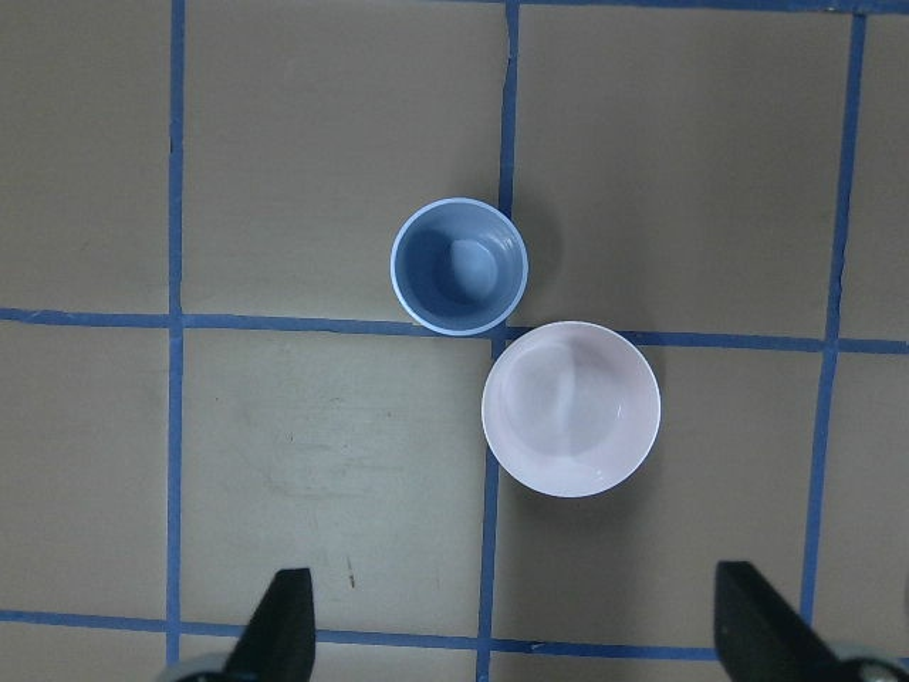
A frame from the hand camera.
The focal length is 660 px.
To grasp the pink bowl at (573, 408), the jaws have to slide right.
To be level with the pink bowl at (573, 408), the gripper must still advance 32.1 centimeters.
